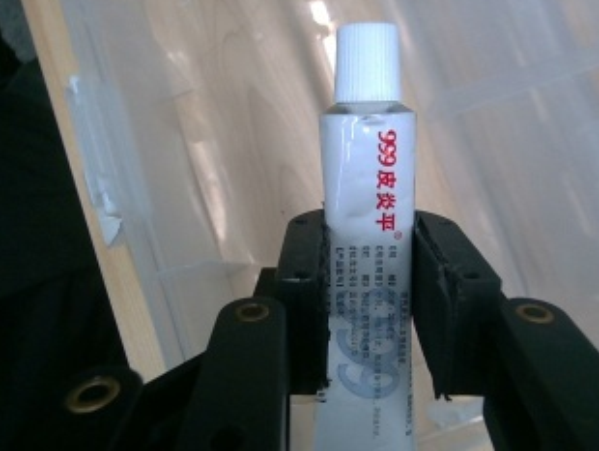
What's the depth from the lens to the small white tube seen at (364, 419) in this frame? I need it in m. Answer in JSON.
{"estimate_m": 0.092}
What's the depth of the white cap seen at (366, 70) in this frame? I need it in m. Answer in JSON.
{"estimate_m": 0.090}
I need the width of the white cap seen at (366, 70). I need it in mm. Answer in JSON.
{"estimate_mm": 14}
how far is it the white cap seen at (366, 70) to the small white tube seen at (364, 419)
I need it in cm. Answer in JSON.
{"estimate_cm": 7.6}
